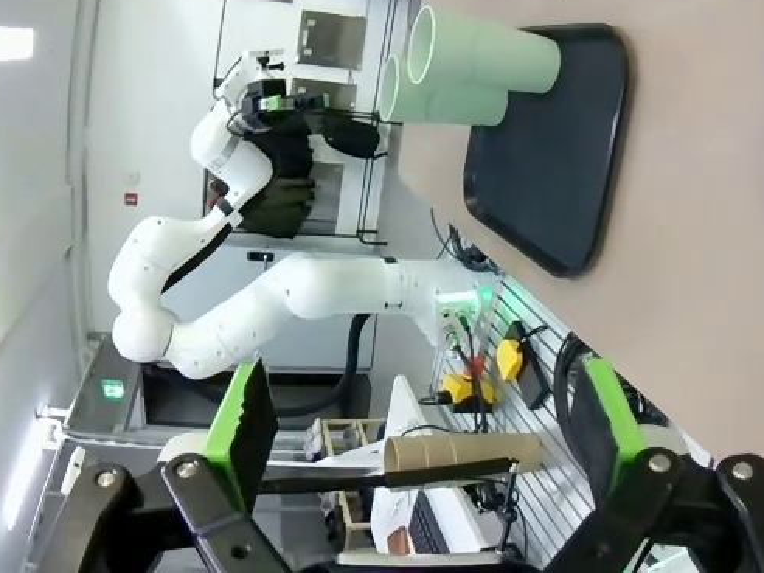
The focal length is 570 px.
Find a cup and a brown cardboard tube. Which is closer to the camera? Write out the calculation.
Cup: pixel (455, 48), depth ≈ 56.2 cm
Brown cardboard tube: pixel (416, 452), depth ≈ 78.2 cm
Compare the depths: 56.2 < 78.2
Answer: cup
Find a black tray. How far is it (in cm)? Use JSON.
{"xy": [541, 168], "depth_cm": 64.8}
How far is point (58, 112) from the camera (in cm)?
342.1
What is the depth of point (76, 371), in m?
4.10
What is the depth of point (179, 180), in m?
4.28
